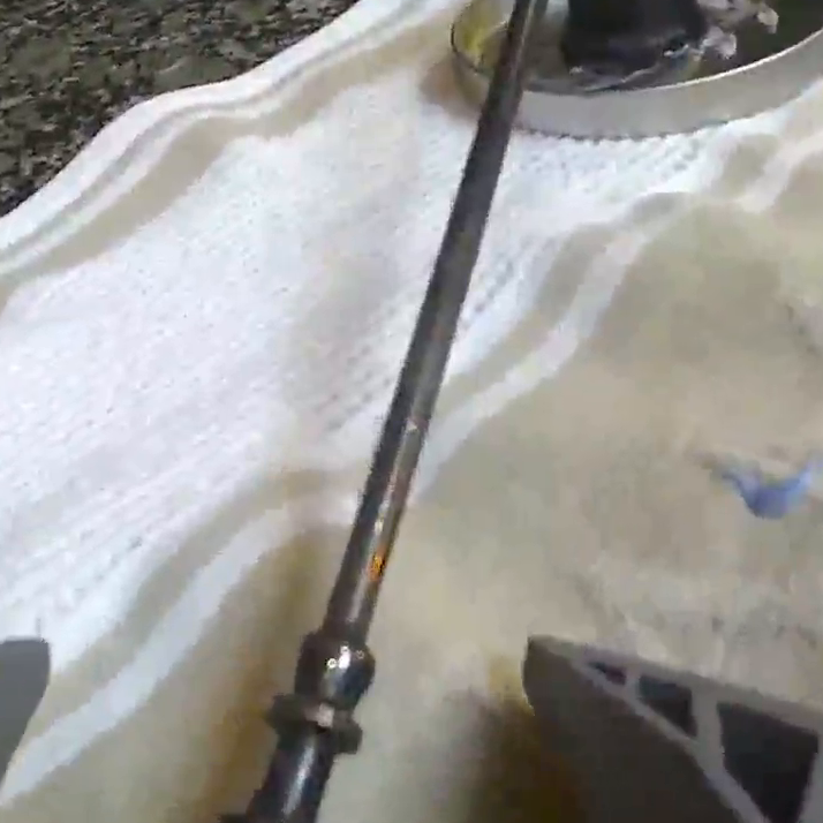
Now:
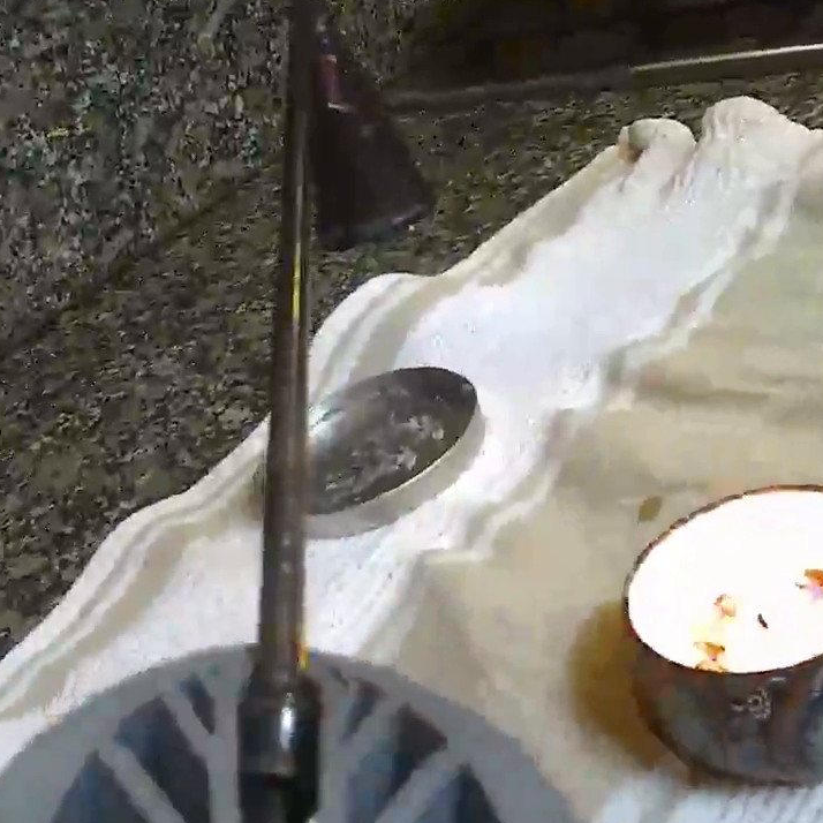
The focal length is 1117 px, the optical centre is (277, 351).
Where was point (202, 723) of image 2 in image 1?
on the gripper
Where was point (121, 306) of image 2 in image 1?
out of view
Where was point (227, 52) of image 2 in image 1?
out of view
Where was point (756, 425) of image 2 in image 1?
out of view
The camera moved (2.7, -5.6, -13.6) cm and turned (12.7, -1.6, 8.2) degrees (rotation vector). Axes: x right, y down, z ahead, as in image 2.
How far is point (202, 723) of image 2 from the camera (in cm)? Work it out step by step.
Same point in image 1: it moves with the camera, so can't triangulate
Depth ≈ 10.6 cm
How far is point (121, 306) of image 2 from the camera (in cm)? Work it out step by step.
Same point in image 1: out of view, so can't triangulate
Depth ≈ 64.1 cm
